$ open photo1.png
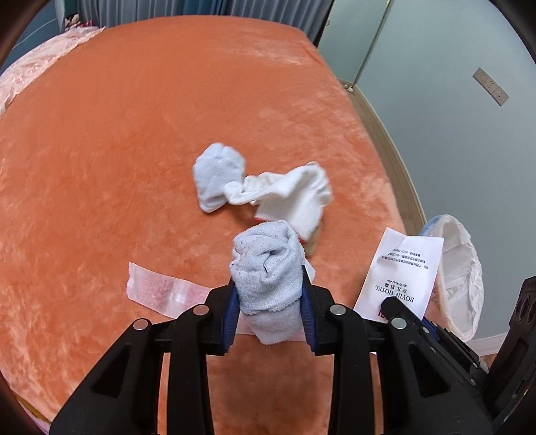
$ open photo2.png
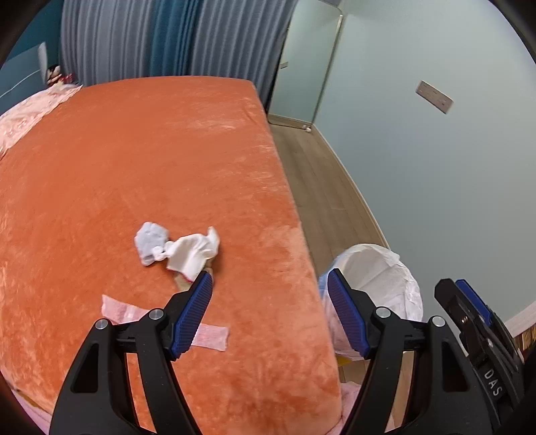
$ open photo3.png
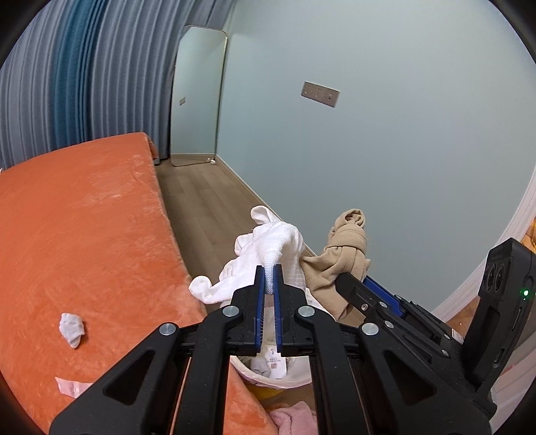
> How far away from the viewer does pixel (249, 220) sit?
around 1468 millimetres
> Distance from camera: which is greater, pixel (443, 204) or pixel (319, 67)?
pixel (319, 67)
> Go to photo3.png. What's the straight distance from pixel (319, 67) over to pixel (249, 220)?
around 1104 millimetres
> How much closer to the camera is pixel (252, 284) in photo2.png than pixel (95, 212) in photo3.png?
177 millimetres
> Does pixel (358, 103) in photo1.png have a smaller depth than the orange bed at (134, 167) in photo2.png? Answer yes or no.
no
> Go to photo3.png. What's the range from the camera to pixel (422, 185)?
around 660 millimetres
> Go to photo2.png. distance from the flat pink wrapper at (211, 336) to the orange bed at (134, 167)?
around 460 millimetres
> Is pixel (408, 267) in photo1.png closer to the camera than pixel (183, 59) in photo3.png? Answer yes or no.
yes
